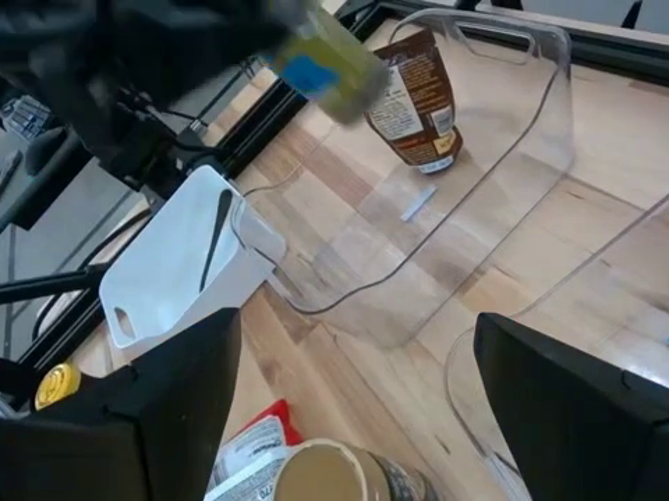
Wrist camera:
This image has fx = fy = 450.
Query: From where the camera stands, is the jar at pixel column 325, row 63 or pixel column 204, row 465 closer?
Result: pixel column 204, row 465
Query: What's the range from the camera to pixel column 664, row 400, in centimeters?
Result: 6.6 centimeters
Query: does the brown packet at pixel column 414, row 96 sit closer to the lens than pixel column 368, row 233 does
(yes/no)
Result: yes
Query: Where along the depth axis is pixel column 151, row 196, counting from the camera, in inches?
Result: 26.5 inches
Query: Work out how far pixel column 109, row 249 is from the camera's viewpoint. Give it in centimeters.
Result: 70.7 centimeters
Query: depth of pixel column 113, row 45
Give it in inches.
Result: 8.6 inches
